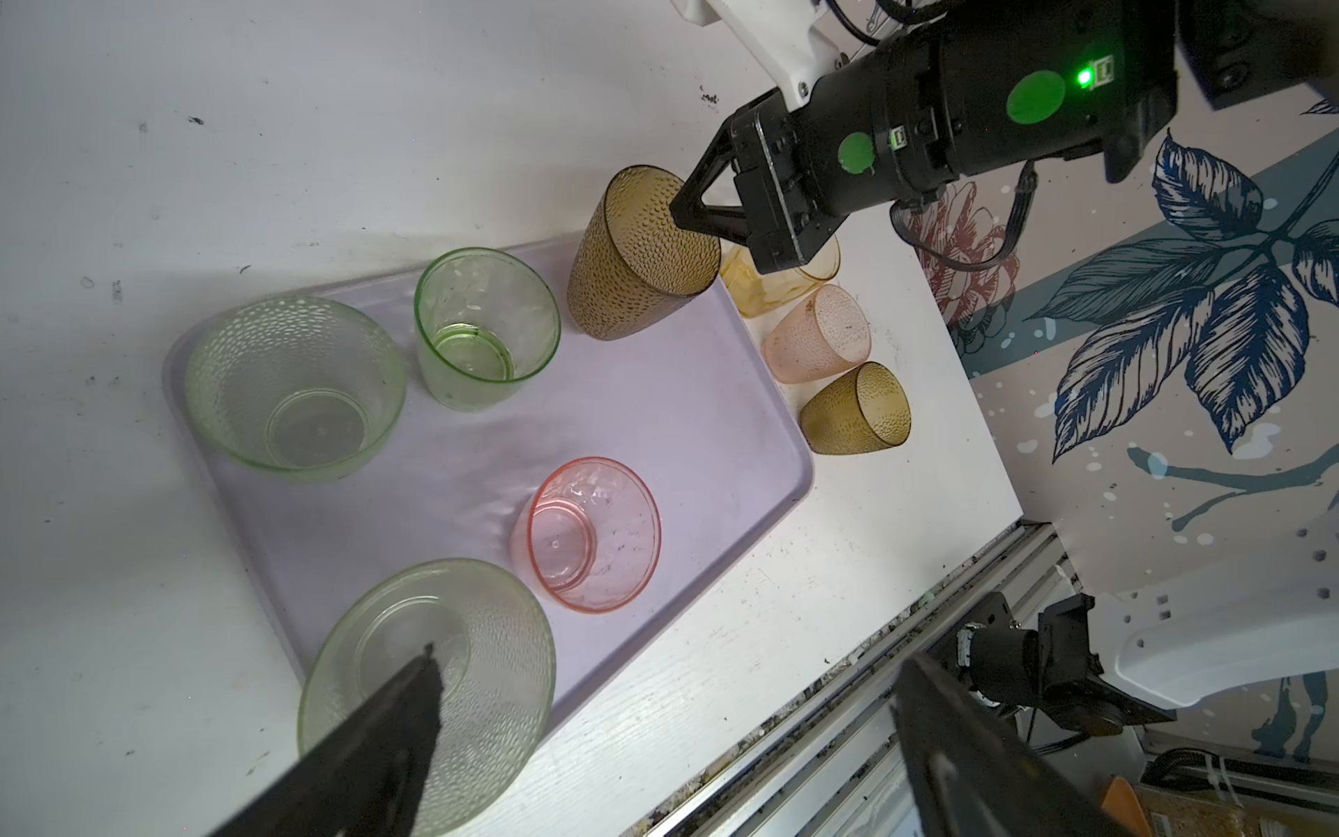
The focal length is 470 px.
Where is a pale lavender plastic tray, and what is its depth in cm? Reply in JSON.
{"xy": [667, 399], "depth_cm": 38.7}
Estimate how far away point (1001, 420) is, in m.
0.705
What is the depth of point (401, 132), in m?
0.338
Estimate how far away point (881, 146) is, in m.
0.188
